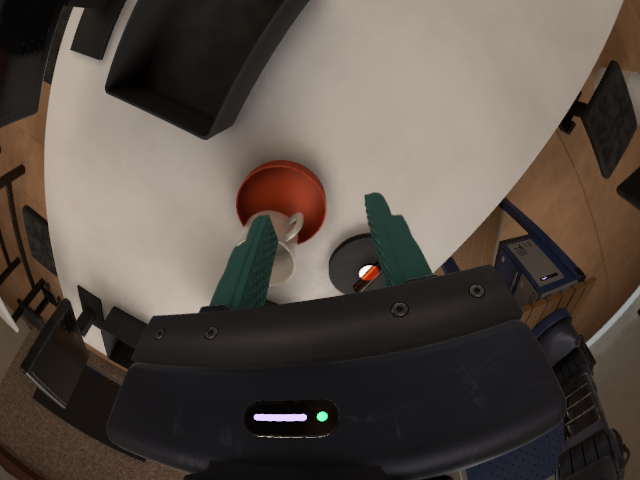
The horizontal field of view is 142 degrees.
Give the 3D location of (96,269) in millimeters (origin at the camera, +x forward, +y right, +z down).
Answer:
(610, -721, 95)

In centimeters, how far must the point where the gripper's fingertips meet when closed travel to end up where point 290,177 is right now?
33.2

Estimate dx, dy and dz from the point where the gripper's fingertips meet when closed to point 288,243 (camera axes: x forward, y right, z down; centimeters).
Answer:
(26.1, -5.0, 1.8)

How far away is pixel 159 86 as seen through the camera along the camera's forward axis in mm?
348

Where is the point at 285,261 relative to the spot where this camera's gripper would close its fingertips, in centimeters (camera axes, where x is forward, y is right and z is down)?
(33.8, -6.6, 5.4)

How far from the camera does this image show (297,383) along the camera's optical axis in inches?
1.86

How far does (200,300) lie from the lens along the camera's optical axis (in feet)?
2.169

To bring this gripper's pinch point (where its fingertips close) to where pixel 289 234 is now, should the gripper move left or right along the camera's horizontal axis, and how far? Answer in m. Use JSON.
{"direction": "left", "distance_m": 0.047}

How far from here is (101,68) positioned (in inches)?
12.12

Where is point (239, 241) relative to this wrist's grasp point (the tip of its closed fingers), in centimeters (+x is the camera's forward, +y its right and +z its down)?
(24.6, -12.8, 1.5)

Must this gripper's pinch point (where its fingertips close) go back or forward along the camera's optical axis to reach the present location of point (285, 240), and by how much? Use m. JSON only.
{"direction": "forward", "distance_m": 0.258}

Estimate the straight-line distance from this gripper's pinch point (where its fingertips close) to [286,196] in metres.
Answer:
0.346

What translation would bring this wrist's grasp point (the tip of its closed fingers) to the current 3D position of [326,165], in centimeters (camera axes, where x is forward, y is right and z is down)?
(30.3, 1.2, -12.2)

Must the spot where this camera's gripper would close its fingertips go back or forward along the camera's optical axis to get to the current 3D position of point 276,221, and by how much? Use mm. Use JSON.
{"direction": "forward", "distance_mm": 285}

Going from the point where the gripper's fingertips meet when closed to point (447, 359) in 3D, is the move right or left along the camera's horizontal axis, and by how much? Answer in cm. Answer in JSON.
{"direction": "right", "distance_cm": 2.6}

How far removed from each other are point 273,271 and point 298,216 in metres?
0.125

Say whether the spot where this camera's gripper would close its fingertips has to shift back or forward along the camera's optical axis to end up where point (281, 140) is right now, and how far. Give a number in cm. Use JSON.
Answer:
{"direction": "forward", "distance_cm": 27.6}

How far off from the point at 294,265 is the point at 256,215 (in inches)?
4.64

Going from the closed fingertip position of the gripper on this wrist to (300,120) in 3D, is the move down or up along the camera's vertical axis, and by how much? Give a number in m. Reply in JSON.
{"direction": "up", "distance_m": 0.191}

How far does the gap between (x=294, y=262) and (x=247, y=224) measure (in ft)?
0.364
